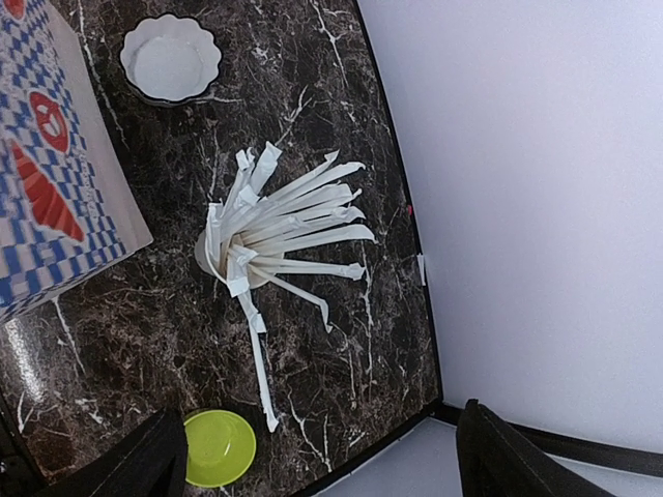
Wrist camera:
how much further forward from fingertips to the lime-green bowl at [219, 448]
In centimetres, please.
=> 19.4 centimetres.
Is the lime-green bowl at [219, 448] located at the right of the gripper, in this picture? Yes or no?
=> No.
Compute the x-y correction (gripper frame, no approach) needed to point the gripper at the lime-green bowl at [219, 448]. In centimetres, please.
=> Left by 14.0 centimetres and down by 33.3 centimetres.
